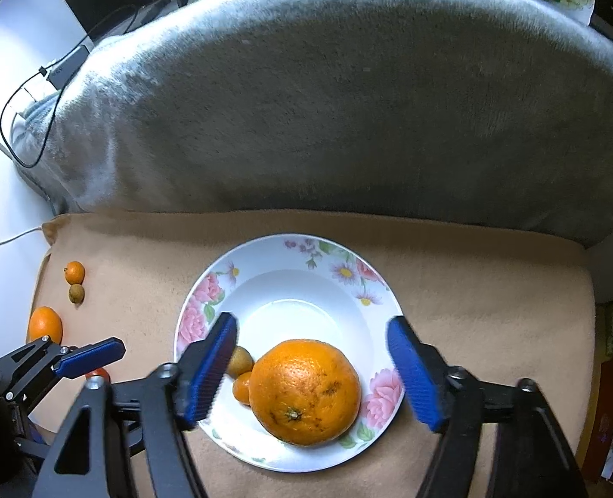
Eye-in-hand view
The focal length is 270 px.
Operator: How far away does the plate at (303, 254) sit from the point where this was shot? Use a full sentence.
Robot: The camera sees the plate at (303, 254) at a depth of 198 mm.
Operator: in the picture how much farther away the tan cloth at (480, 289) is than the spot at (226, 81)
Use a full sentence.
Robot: The distance from the camera to the tan cloth at (480, 289) exceeds that to the spot at (226, 81) by 62 mm.
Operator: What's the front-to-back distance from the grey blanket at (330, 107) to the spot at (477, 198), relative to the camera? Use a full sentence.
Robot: Along the depth axis, the spot at (477, 198) lies beyond the grey blanket at (330, 107) by 37 mm.
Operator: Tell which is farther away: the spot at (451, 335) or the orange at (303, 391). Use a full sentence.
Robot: Of the spot at (451, 335) and the orange at (303, 391), the more remote from the camera is the spot at (451, 335).
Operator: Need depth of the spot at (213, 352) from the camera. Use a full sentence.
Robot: From the lens, the spot at (213, 352) is about 86 mm away.
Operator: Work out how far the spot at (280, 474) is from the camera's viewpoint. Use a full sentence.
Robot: Looking through the camera, the spot at (280, 474) is about 153 mm away.
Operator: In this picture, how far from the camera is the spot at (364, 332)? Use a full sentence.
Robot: Looking through the camera, the spot at (364, 332) is about 175 mm away.
